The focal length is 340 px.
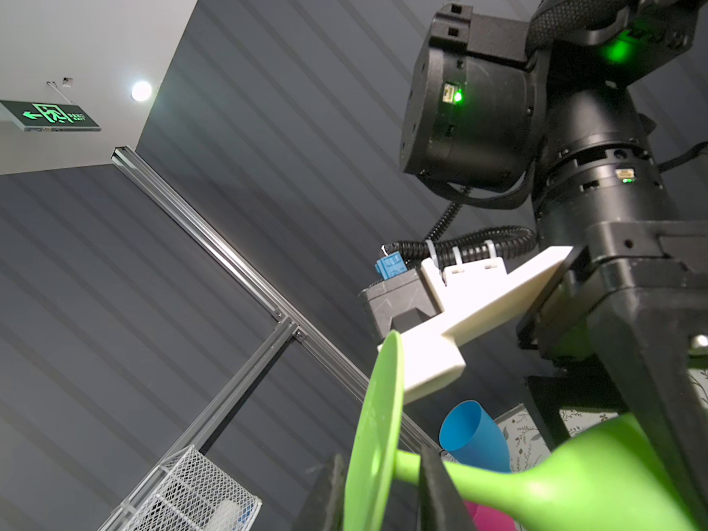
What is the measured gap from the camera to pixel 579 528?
8.8 cm

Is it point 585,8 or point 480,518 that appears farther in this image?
point 480,518

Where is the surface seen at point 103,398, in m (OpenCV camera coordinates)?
(-0.338, 0.171, 0.483)

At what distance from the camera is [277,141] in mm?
670

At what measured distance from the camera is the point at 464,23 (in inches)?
6.27

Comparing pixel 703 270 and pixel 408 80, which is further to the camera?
pixel 408 80

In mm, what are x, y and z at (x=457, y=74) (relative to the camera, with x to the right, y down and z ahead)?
(48, -81, 154)

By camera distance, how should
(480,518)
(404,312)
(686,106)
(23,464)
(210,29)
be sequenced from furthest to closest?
(210,29) > (686,106) > (23,464) > (480,518) > (404,312)

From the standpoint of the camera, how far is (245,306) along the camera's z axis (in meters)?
0.757

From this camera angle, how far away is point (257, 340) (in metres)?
0.719

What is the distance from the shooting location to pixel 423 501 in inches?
3.17

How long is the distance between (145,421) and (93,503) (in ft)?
0.334

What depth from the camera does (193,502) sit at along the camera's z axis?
363mm

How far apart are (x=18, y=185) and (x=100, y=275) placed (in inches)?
7.39

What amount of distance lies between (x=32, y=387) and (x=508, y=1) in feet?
2.642

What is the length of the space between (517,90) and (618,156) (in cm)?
5.4

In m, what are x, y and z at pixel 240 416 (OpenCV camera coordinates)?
(-0.193, 0.245, 0.590)

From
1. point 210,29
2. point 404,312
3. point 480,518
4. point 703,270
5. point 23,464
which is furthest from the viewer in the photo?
point 210,29

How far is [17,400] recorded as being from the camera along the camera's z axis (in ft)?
1.402

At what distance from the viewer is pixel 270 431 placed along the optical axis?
608 millimetres

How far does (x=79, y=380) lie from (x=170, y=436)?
0.136m

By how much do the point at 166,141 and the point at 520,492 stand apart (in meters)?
0.834

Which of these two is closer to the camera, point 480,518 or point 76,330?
point 480,518
